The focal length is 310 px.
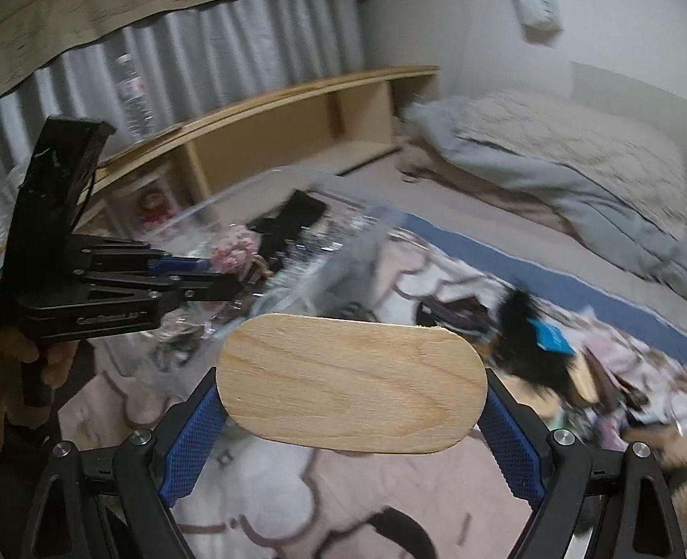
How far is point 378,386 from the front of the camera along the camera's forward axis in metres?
0.092

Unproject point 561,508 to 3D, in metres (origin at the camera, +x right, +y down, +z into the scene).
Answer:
(0.047, 0.050, 0.042)

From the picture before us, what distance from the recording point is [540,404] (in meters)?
0.319

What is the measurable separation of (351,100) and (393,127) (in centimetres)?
20.3

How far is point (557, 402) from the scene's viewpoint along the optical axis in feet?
1.022

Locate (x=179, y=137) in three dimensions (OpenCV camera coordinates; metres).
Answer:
(-0.358, -0.310, 0.569)

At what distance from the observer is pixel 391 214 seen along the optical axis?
0.385m

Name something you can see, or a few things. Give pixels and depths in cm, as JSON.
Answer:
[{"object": "flat oval wood block", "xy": [352, 389], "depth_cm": 9.2}]

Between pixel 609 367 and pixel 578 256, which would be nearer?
pixel 609 367

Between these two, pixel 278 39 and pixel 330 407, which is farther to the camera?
pixel 278 39

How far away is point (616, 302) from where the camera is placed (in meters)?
0.415

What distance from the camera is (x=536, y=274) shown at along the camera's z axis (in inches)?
20.37

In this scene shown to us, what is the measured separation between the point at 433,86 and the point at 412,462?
1.346 m

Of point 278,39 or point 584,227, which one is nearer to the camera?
point 584,227

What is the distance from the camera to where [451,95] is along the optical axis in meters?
1.091

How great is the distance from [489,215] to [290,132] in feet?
2.429

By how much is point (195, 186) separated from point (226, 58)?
51.8 centimetres

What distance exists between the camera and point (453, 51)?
952 millimetres
